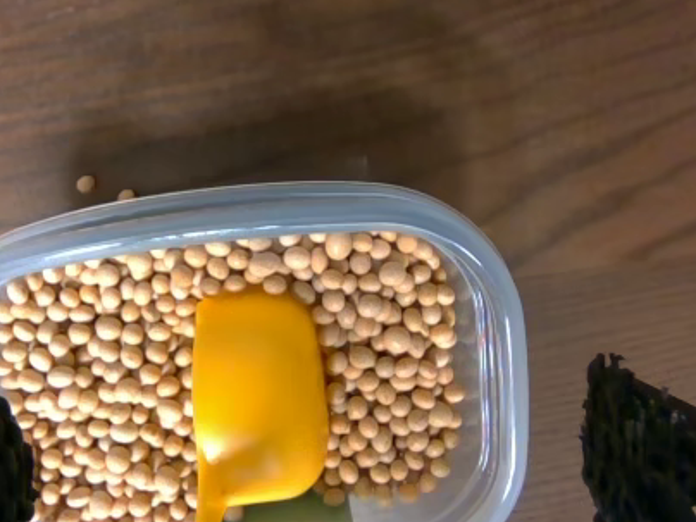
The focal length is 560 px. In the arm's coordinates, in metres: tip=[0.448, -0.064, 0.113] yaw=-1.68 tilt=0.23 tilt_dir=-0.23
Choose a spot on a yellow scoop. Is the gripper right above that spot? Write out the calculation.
Yellow scoop: at (261, 407)
Going straight down, the gripper lands at: (278, 315)
Gap right in the image: about -0.005 m
Gap up in the image: about -0.024 m
Image right, in the arm's axes = (cos(yaw), sin(yaw)) = (cos(-1.68), sin(-1.68)) = (-0.109, -0.994)
Image up, in the arm's axes = (-sin(yaw), cos(yaw)) = (0.994, -0.109)
Move = gap right * image right + gap up * image up = -0.005 * (-0.109, -0.994) + (-0.024) * (0.994, -0.109) = (-0.023, 0.008) m
Target = tip + move = (0.448, -0.064) + (-0.023, 0.008) = (0.425, -0.056) m
Distance to move = sqrt((-0.023)^2 + 0.008^2) = 0.024 m
Lined up (within 0.02 m)? 0.024 >= 0.02, so no
